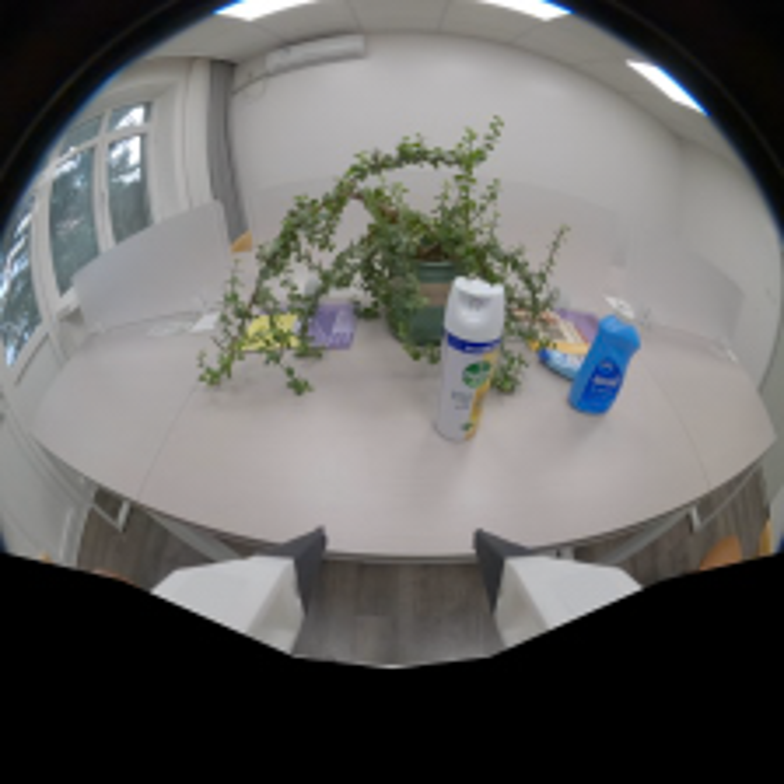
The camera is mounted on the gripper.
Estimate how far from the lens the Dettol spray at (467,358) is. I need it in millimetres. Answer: Estimated at 315 mm.
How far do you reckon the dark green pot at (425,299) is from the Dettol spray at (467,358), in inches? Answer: I get 5.0 in.
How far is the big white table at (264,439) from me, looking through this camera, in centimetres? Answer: About 41.5 cm from the camera.
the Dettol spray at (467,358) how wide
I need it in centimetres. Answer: Best guess: 5.7 cm.
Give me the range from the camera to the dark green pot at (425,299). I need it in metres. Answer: Close to 0.398 m.
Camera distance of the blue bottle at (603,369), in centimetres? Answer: That's 37.5 cm.
